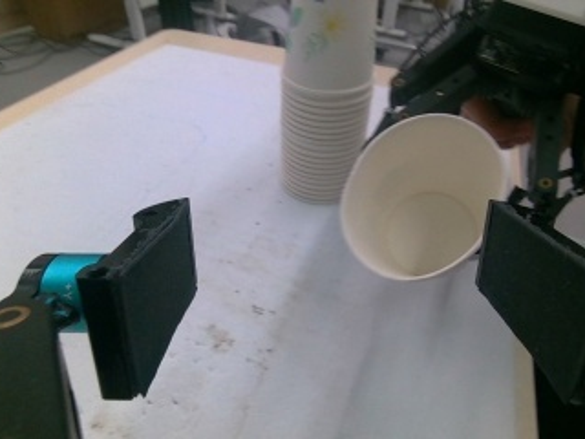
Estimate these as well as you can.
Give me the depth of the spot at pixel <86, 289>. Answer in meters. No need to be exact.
0.07
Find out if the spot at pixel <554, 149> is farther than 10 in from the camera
No
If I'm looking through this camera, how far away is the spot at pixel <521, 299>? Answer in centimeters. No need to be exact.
9
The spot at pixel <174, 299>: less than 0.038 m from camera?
No
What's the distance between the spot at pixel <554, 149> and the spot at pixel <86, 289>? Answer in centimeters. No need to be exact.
21
